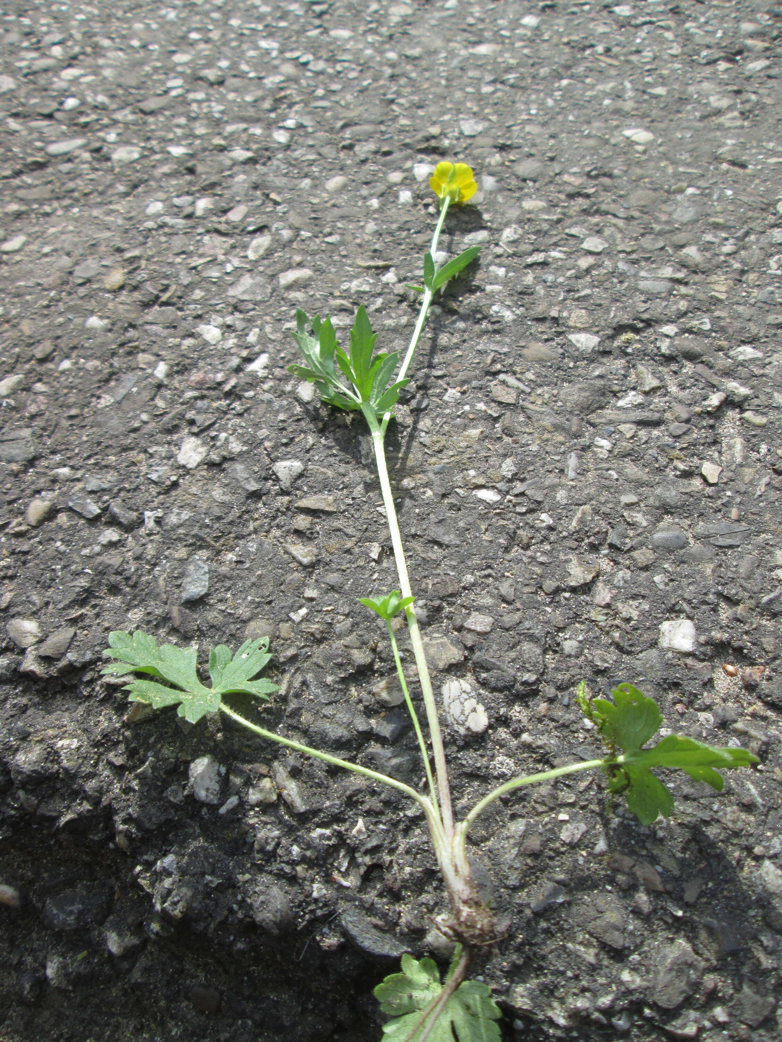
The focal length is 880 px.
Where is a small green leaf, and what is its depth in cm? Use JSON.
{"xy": [666, 752], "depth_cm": 20.3}
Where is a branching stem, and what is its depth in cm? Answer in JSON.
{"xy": [414, 628], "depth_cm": 23.5}
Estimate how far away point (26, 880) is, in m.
0.231
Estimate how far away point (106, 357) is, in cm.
30.9
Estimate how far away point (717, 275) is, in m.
0.311
